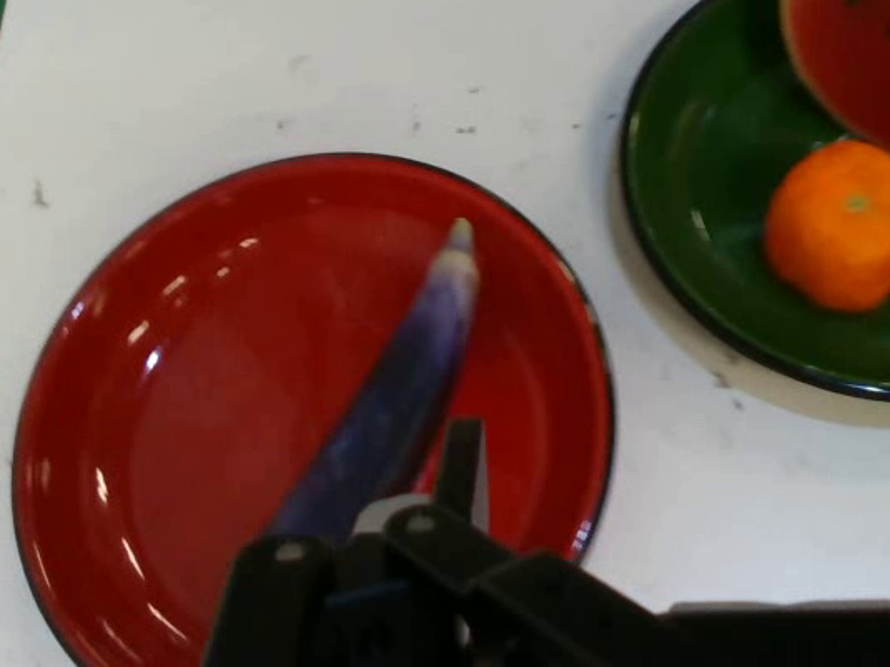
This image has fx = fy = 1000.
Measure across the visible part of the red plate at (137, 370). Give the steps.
Physical span ≈ 24.2 cm
Opposite edges: (12, 477), (593, 313)
Span in the image = √((593 - 12)² + (477 - 313)²) = 604 px
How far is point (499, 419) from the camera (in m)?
0.426
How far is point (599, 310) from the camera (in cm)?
44.7
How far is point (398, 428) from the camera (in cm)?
39.9
